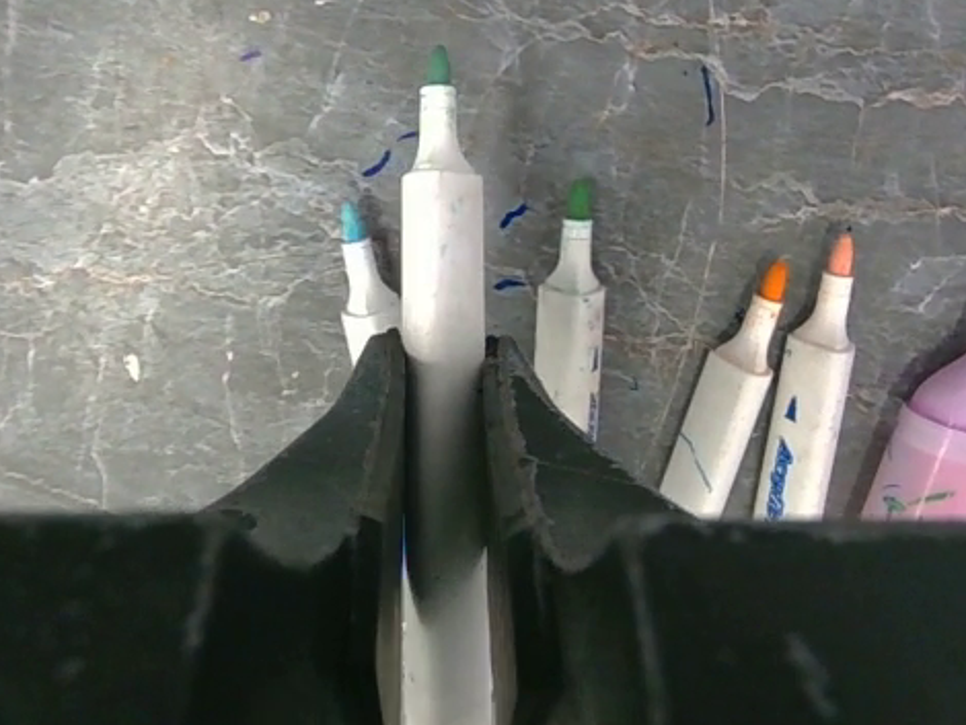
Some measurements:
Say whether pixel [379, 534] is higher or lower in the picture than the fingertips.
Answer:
Pixel [379, 534] is lower in the picture.
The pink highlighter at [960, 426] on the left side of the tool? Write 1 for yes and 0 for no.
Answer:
0
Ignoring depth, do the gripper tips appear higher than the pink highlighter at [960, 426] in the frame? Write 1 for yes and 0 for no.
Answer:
1.
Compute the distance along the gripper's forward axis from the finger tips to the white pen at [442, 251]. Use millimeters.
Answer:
9 millimeters in the pointing direction.
